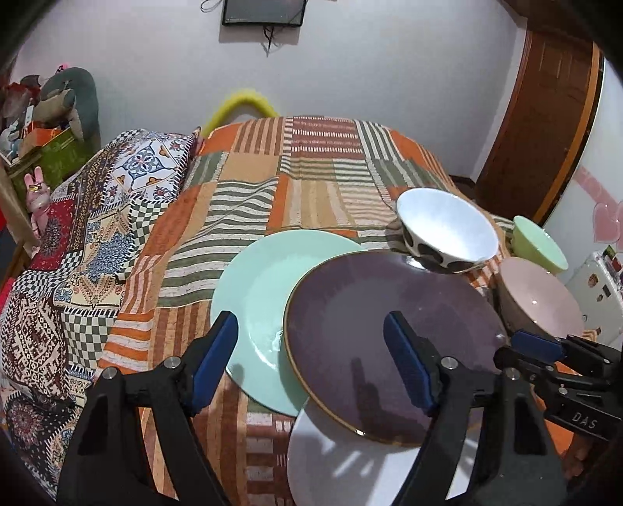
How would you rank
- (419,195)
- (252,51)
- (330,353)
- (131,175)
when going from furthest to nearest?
(252,51), (131,175), (419,195), (330,353)

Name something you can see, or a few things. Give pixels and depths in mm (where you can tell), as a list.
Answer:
- white plate (351, 467)
- purple plate (344, 324): 175 mm
- mint-green plate (261, 288): 223 mm
- pink rabbit toy (37, 191)
- striped orange-and-green patchwork cover (312, 164): 503 mm
- checked patterned cloth (90, 241)

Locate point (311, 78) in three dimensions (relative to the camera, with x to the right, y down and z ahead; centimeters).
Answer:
(-0.4, -96.6, 108.1)

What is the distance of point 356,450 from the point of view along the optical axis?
12.8 cm

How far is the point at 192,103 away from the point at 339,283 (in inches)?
52.11

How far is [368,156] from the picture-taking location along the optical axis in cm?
54.0

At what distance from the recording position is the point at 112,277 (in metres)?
0.287

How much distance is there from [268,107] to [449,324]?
1.343m

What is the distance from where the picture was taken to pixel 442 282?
21.5 cm

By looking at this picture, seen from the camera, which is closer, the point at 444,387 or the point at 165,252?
the point at 444,387

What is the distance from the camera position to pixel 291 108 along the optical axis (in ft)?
3.900

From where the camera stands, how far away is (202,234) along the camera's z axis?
28.6cm

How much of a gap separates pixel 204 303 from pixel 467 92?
2.137 metres

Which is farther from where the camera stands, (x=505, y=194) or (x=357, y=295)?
(x=505, y=194)

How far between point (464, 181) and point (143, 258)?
8.355ft

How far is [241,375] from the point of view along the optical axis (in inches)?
6.36

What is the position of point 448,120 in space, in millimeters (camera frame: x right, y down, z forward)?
(1071, -1038, 1448)

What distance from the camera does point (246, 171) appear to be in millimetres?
452
